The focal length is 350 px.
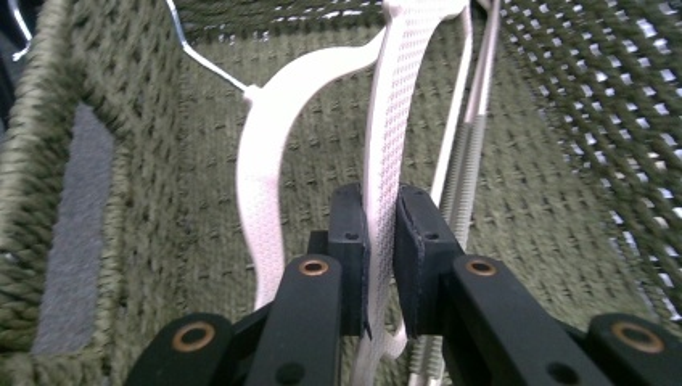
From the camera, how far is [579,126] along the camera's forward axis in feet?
0.725

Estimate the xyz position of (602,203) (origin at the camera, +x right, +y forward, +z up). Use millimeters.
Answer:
(161, 212, -7)

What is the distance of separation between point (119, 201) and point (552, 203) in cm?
23.0

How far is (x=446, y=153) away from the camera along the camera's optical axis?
0.221 meters

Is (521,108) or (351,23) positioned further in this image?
(351,23)

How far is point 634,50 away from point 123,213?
0.836 ft

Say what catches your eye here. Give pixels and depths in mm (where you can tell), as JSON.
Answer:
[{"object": "white hanger", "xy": [386, 121]}, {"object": "woven basket", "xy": [121, 145], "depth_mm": 138}]

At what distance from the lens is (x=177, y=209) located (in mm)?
195

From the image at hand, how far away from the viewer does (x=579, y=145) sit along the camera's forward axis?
22.3cm

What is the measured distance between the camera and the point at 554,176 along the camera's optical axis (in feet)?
0.733

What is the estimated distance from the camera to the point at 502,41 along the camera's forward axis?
10.84 inches

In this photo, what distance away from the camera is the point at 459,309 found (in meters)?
0.068

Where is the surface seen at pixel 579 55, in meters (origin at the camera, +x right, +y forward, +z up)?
(0.149, 0.214, 0.085)

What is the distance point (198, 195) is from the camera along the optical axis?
20.5 centimetres

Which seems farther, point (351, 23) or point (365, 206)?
point (351, 23)

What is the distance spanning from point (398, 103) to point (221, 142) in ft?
0.531

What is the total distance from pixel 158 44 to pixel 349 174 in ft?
0.437
